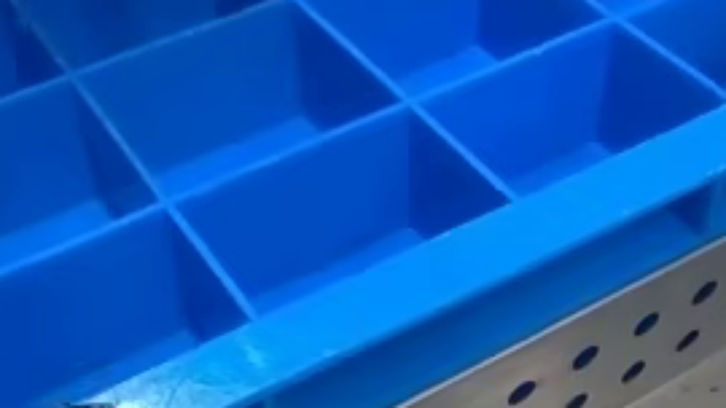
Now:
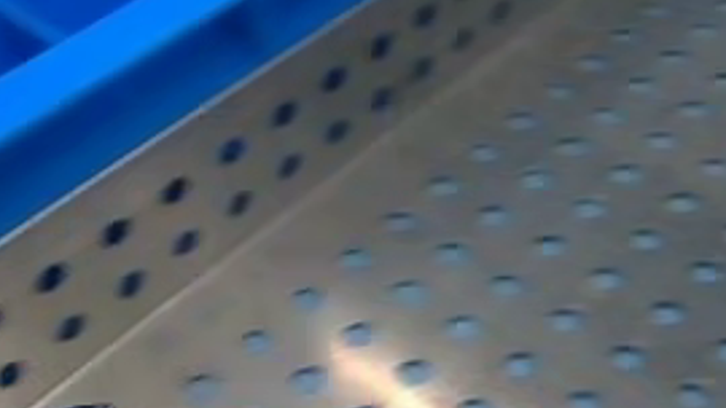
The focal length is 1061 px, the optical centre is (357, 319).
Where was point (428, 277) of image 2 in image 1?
out of view
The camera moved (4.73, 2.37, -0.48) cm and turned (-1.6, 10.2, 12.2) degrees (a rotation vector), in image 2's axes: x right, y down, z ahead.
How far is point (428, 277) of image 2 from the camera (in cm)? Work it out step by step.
In image 1: out of view, so can't triangulate
Depth ≈ 25.0 cm
